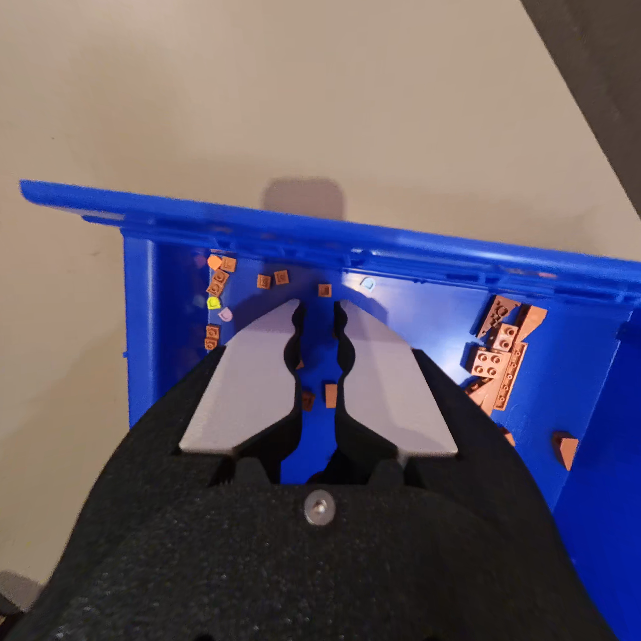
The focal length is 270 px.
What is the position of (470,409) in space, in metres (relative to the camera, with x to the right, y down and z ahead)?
(0.042, 0.025, 0.075)

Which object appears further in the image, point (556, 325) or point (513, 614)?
point (556, 325)

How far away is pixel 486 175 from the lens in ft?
0.504

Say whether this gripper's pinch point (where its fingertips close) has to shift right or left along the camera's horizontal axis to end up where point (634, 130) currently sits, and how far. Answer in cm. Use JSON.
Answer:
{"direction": "right", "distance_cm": 17.0}

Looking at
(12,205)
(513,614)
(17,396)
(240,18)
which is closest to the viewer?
(513,614)

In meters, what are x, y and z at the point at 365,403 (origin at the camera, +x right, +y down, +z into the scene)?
(0.013, 0.023, 0.075)

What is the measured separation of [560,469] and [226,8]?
0.350 meters

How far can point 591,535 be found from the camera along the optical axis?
17.0 cm

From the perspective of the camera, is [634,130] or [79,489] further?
[79,489]

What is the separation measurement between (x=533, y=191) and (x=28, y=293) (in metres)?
0.323

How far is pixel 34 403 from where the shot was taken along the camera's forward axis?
0.651 ft

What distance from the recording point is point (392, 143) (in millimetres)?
152

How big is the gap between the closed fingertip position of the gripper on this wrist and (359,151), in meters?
0.091

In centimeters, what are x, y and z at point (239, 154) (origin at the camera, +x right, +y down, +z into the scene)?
(-4.7, -9.6, 15.6)

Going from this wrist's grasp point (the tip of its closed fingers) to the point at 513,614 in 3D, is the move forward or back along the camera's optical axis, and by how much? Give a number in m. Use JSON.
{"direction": "back", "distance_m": 0.105}

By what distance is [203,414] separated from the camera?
7.1 centimetres

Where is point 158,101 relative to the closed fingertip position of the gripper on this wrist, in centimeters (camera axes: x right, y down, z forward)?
(-9.1, -11.5, 0.7)

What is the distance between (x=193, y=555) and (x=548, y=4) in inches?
10.05

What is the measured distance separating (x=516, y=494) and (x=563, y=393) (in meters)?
0.170

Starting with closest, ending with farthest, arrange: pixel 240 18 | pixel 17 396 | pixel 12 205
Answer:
pixel 240 18 < pixel 12 205 < pixel 17 396

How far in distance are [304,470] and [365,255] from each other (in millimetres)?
174

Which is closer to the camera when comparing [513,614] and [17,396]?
[513,614]

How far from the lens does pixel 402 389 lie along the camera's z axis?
0.262ft

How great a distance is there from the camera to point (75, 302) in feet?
0.590

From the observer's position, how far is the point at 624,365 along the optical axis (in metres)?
0.165

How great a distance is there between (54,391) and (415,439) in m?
0.253

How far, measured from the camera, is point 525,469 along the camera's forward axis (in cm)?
6.1
